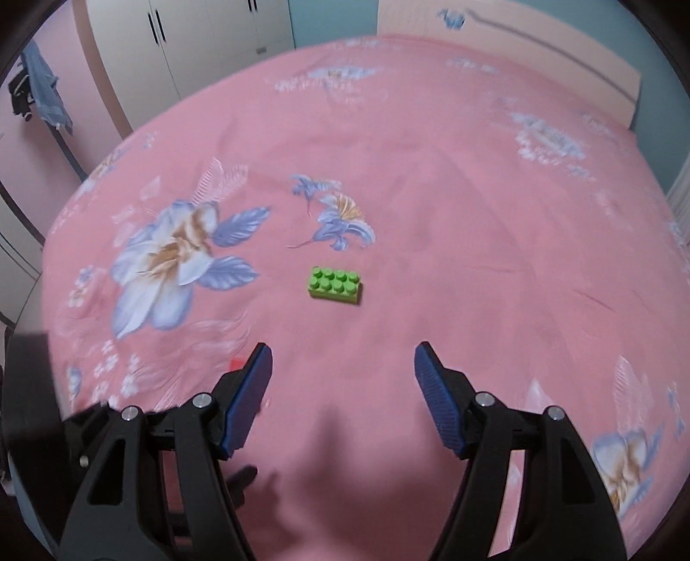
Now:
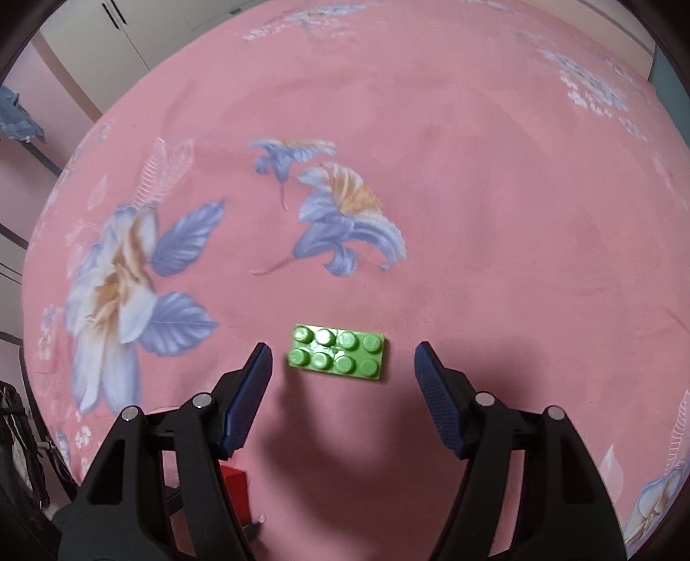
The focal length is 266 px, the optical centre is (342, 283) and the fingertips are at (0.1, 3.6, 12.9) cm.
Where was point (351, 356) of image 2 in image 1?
[341, 282]
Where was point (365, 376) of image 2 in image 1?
[349, 293]
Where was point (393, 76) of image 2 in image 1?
[383, 140]
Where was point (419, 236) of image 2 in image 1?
[383, 233]
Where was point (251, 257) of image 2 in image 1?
[287, 239]
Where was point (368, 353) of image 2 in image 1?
[350, 281]
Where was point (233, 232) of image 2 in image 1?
[275, 225]
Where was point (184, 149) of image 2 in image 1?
[239, 171]
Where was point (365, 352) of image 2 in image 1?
[349, 281]
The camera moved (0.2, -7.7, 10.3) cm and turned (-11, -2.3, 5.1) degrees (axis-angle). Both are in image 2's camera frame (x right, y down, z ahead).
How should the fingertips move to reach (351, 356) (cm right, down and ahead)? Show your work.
In image 1: (341, 282)
Lens distortion: small
Without the rotation = (341, 282) rotated by (11, 2.3, -5.1) degrees = (349, 230)
Shift in y = 230 − 356 = -126 px
Pixels from centre = 230 − 283 = -53 px
Depth = (focal length × move down − pixels from centre × move ahead) ÷ shift = (266 × (-7.7) − (-53) × 10.3) ÷ (-126) = (-2048.2 − (-545.9)) ÷ (-126) = -1502.3 ÷ (-126) = 11.9 cm
Right of the camera = (x − centre x) × depth ÷ focal length = (351 − 342) × 11.9 ÷ 266 = 0.4 cm
Down from the camera = (y − centre y) × depth ÷ focal length = (356 − 283) × 11.9 ÷ 266 = 3.3 cm
Offset = (right, down, depth) − fingertips = (0.4, 3.3, 11.9) − (0.1, 3.6, 12.9) = (0.3, -0.3, -1.0) cm
Would the fingertips close on that exact spot? yes
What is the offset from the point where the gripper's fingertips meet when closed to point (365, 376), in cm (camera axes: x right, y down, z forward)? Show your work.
In image 1: (349, 293)
Lens distortion: small
Without the rotation = (349, 293) rotated by (11, 2.3, -5.1) degrees = (358, 240)
Shift in y = 240 − 376 = -136 px
Pixels from centre = 240 − 283 = -43 px
Depth = (focal length × move down − pixels from centre × move ahead) ÷ shift = (266 × (-7.7) − (-43) × 10.3) ÷ (-136) = (-2048.2 − (-442.9)) ÷ (-136) = -1605.3 ÷ (-136) = 11.8 cm
Right of the camera ≈ 1.1 cm
Down from the camera ≈ 4.3 cm
Offset = (right, down, depth) − fingertips = (1.1, 4.3, 11.8) − (0.1, 3.6, 12.9) = (1.0, 0.7, -1.1) cm
Would the fingertips close on that exact spot? yes
